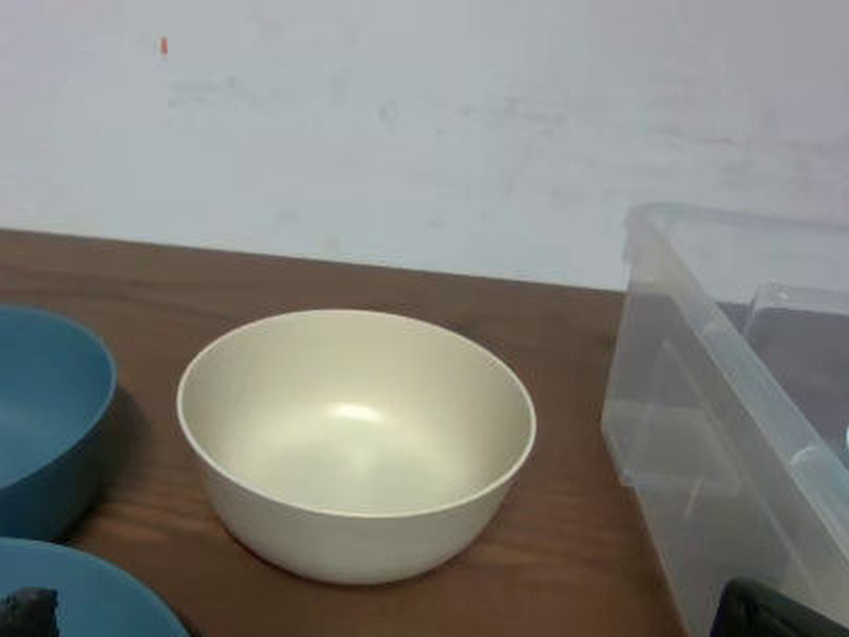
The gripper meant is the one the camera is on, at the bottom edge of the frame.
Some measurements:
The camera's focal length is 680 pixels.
the cream bowl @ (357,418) along-axis offset from fingertips:
269 millimetres
the cream bowl sideways distance from gripper:
Left: 9 millimetres
